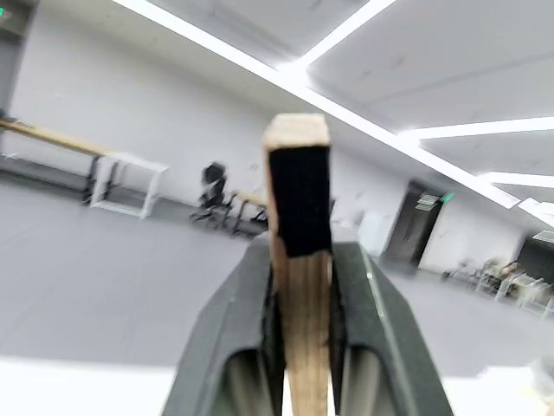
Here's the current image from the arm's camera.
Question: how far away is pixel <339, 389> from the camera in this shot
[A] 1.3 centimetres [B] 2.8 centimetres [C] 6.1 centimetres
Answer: C

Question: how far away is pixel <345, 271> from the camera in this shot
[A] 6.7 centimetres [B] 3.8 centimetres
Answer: A

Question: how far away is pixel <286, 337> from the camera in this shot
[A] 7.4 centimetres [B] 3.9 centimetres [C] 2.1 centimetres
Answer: A

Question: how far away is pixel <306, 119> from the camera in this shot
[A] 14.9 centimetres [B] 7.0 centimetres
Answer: B

